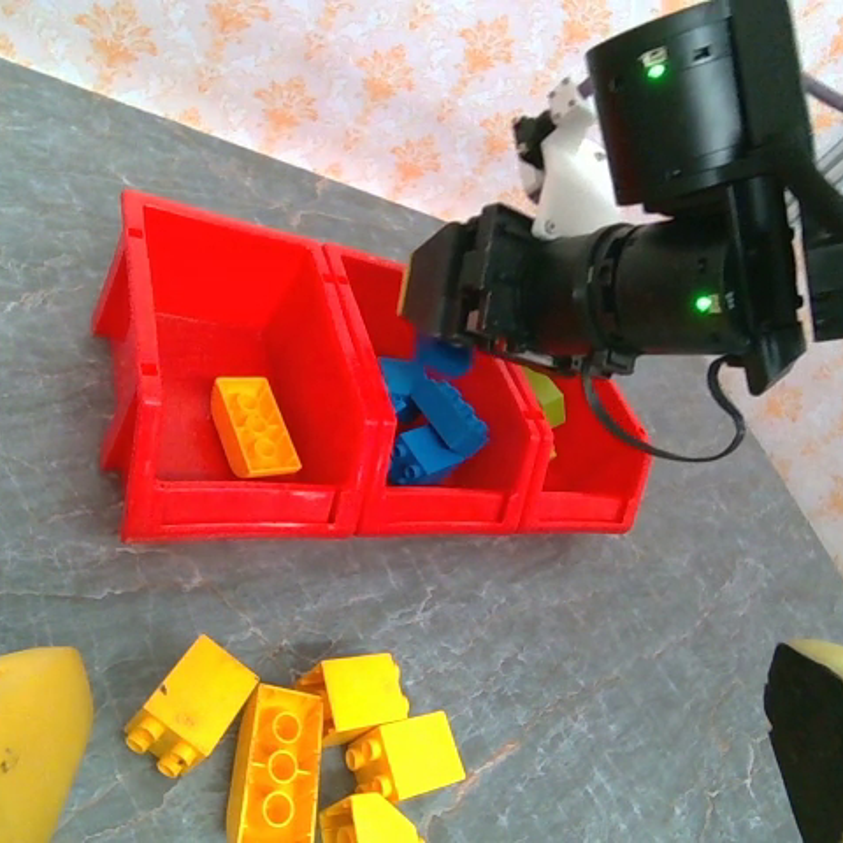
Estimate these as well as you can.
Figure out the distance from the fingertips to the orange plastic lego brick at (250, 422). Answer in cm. I'd put it at 30.8 cm.
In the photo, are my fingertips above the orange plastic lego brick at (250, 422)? No.
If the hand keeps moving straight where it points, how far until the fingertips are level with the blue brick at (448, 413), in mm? About 332 mm.
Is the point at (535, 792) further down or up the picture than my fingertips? The point at (535, 792) is further down in the picture.
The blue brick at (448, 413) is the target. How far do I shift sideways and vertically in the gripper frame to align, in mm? It's 16 mm right and 115 mm down.
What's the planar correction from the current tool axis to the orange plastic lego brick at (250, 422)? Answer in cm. It's 9.7 cm left and 9.5 cm down.
